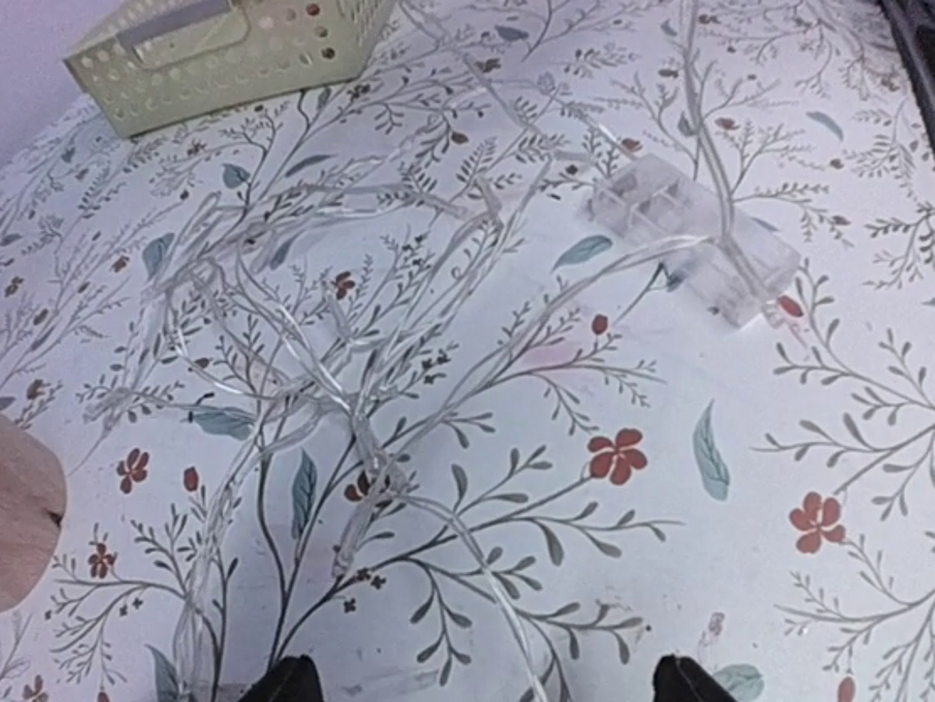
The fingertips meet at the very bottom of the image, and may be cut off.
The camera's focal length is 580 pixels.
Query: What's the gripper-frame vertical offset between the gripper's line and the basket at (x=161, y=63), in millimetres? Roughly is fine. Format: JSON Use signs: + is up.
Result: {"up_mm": 155}
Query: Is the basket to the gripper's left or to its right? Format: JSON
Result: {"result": "left"}
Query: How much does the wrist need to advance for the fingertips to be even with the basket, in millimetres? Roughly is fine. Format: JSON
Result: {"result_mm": 278}
